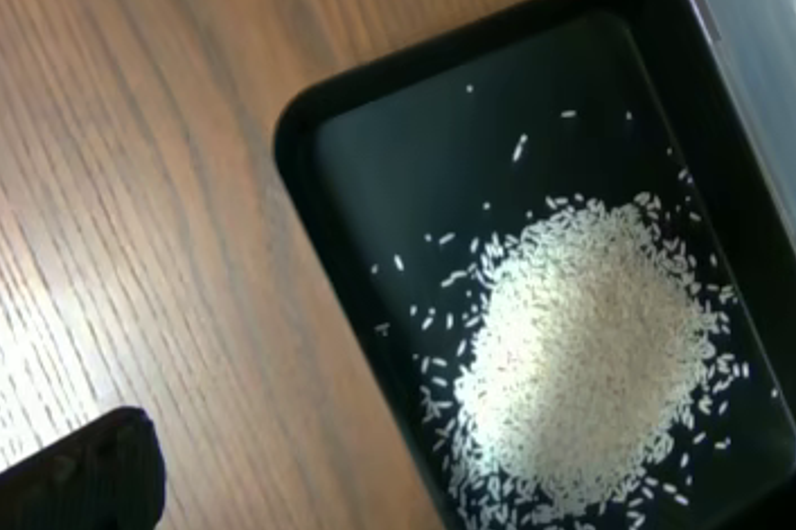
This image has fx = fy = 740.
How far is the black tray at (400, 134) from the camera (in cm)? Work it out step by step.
Physical size ≈ 18.9 cm
Edge pixels: (385, 396), (783, 231)
Apparent size = √((783 − 385)² + (396 − 231)²) = 431 px
Distance = focal length × physical size ÷ apparent size = 740 × 18.9 ÷ 431 = 32.5 cm
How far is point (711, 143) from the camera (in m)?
0.334
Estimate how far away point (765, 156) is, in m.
0.351
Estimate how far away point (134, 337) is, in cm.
28.5
